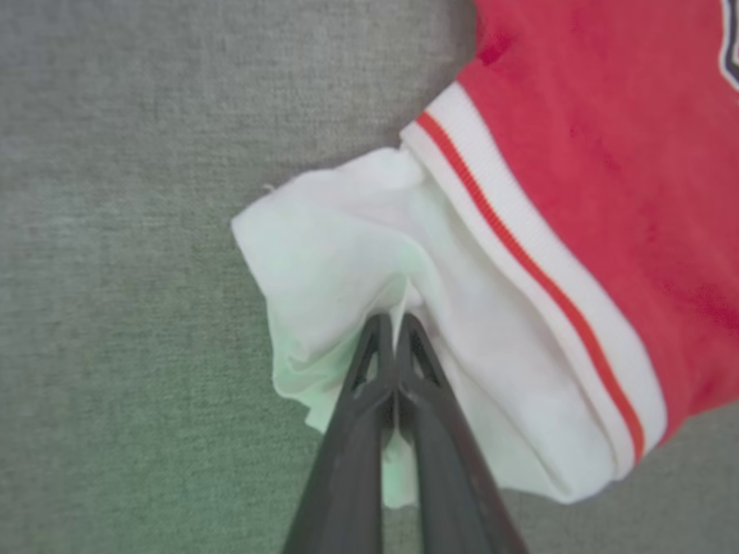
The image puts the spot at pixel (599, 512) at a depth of 119 millimeters.
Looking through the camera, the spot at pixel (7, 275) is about 94 millimeters away.
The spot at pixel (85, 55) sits 92 millimeters from the camera.
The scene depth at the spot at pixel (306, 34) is 97 millimeters.
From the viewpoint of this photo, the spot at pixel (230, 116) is 96 millimeters away.
